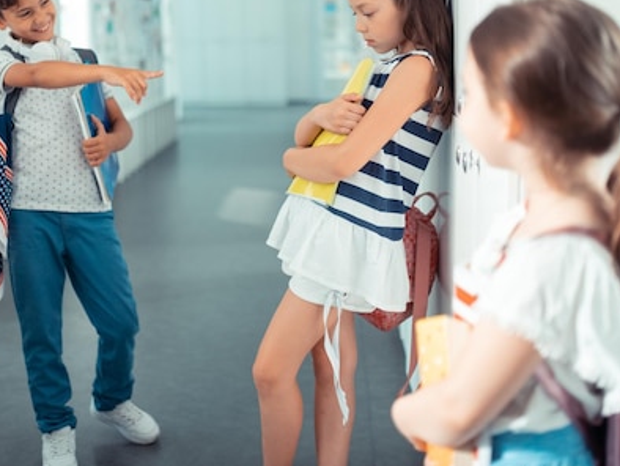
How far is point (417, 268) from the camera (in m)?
2.137
